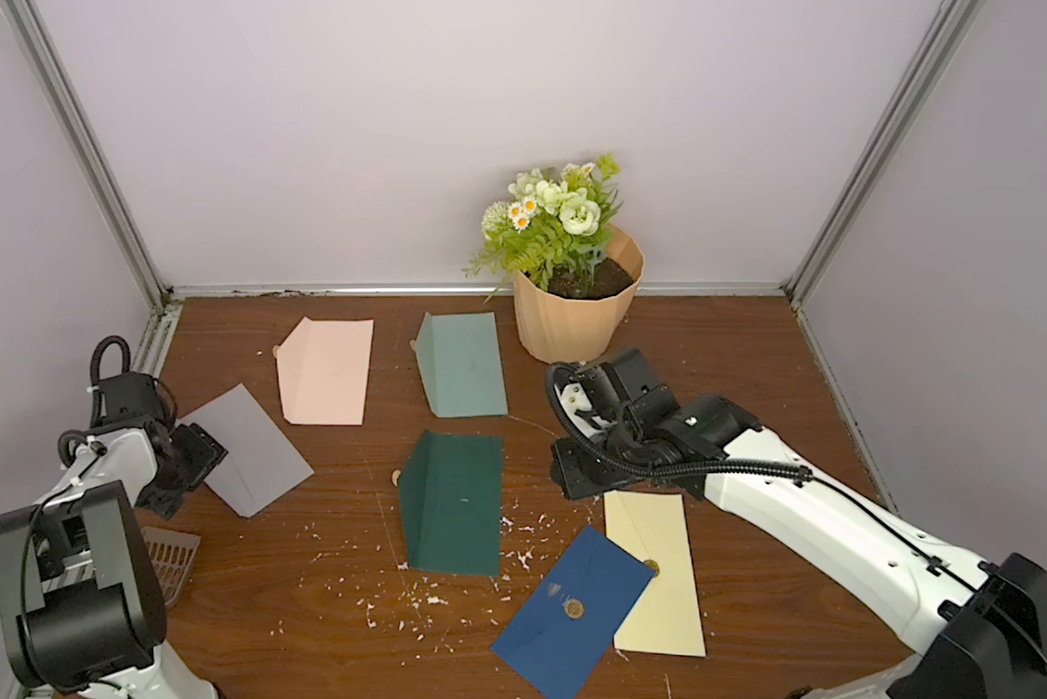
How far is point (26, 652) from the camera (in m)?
0.463
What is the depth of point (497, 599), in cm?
88.2
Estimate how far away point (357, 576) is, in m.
0.903
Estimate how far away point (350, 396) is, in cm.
109.4
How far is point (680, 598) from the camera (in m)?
0.874
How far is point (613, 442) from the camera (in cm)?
67.2
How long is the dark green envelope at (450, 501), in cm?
21.5
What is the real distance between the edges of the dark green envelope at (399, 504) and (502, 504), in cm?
14.8
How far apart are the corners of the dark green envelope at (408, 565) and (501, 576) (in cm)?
12.7
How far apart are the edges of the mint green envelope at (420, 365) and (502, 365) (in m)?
0.138
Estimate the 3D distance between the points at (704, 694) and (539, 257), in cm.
56.8
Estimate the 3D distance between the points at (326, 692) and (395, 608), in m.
0.127
